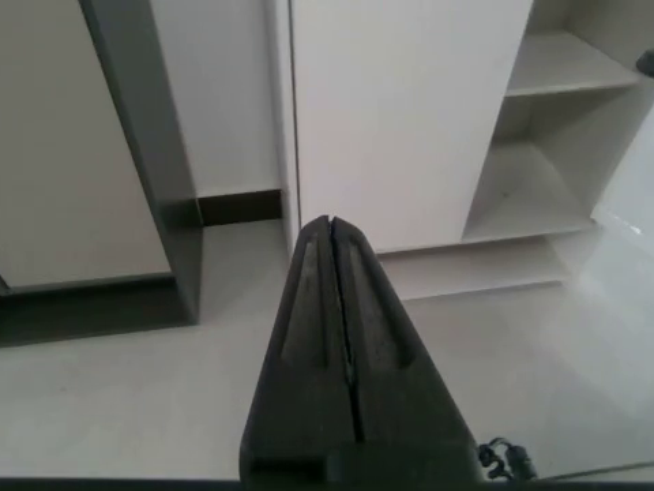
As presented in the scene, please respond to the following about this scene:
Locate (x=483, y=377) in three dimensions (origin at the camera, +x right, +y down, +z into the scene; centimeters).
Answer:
(23.7, 20.1, 69.2)

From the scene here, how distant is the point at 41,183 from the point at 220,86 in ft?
1.136

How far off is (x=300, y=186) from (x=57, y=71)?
29.4cm

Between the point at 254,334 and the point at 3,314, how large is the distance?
42.3 centimetres

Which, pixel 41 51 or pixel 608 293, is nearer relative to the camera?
pixel 41 51

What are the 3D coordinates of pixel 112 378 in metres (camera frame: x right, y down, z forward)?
(-0.335, 0.207, 0.665)

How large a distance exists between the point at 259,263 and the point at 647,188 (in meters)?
0.616

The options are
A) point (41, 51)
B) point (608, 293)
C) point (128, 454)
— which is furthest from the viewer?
point (608, 293)

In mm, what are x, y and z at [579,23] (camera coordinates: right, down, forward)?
(392, -345, 720)

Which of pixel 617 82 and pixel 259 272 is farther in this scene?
pixel 259 272

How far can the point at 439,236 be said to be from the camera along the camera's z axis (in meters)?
0.677

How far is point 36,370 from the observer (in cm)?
66.9

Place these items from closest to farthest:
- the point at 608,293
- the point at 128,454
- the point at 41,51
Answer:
the point at 41,51 → the point at 128,454 → the point at 608,293

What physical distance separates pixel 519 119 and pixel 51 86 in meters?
0.779

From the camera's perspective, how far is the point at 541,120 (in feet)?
2.765

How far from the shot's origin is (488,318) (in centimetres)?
76.9

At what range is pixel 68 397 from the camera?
0.642 m

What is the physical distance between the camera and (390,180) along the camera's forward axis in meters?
0.593

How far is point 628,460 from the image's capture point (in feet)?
2.003

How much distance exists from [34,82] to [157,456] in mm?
485

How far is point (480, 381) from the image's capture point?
689mm

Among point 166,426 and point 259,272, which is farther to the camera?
point 259,272

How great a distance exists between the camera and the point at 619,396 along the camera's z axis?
0.676 m
